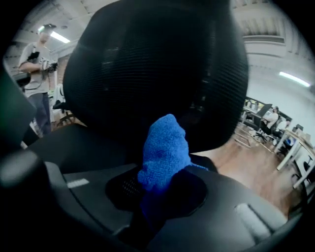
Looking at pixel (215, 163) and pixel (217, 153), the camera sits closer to pixel (215, 163).
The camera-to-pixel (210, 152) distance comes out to 89.0cm.
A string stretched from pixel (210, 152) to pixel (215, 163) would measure 20.4cm.
